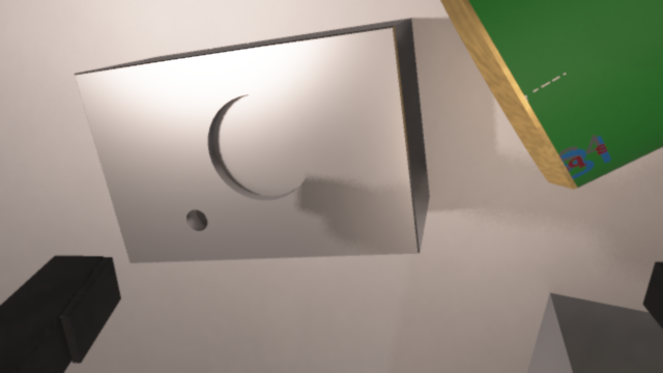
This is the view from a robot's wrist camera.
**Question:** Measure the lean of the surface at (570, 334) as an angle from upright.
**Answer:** 0°

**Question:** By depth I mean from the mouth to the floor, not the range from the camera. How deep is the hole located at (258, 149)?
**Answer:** 0.004 meters

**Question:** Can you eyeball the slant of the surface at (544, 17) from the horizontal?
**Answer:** 18°

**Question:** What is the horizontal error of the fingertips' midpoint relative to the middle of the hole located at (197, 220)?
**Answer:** 0.062 meters

